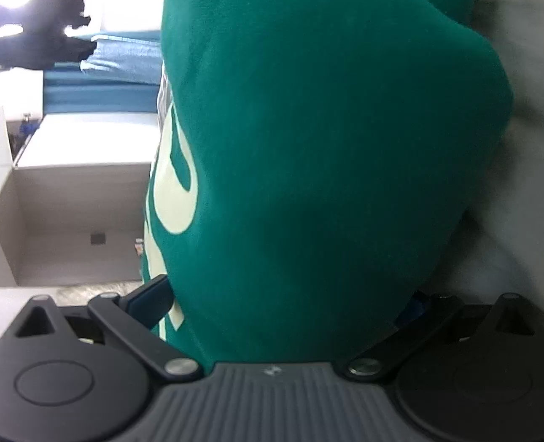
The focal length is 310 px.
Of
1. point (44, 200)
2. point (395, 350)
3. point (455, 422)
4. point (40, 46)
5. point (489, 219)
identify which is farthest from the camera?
point (44, 200)

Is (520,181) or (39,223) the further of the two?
(39,223)

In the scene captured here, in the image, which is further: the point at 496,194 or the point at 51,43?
the point at 51,43

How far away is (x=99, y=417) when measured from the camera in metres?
0.04

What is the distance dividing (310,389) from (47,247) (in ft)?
5.97

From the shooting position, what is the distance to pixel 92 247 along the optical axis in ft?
4.88

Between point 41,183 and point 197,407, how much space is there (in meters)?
1.73

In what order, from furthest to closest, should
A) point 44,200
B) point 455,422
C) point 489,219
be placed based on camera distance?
point 44,200 → point 489,219 → point 455,422

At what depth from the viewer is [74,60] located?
3.516 ft

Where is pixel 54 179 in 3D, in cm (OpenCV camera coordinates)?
(-112.4, -19.4, 131.1)

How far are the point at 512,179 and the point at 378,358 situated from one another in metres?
0.07

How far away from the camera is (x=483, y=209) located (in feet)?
0.28

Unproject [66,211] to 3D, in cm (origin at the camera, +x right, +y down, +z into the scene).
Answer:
(-112.6, -3.3, 144.0)

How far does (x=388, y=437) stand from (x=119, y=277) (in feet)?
5.16

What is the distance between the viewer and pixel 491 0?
6.2cm

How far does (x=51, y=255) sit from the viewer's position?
1351 millimetres

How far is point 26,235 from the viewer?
135.1cm

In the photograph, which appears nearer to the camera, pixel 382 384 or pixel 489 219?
pixel 382 384

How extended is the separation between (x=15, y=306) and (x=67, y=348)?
166.6 centimetres

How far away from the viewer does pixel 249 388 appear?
5.1 centimetres

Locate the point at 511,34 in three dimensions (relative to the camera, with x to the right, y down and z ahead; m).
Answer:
(0.074, -0.056, 0.061)

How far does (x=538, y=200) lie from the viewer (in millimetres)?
65

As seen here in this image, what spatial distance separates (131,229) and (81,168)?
0.48 metres
